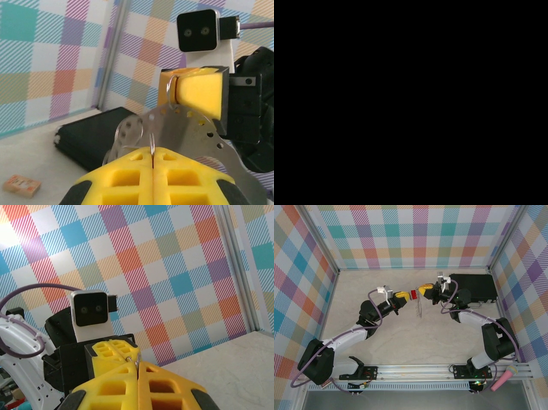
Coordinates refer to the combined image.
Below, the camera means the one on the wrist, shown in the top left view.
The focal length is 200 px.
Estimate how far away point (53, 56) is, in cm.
62.5
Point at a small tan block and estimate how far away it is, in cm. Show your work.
Position in the image: (22, 185)
Opposite edges: (6, 181), (36, 190)
Size in the image = sqrt((36 - 6)^2 + (190 - 181)^2) = 31 px
True size: about 6.3 cm
Depth = focal length * true size / size in the image = 200 * 6.3 / 31 = 40.6 cm
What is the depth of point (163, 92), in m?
0.146
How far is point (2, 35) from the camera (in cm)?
47.7
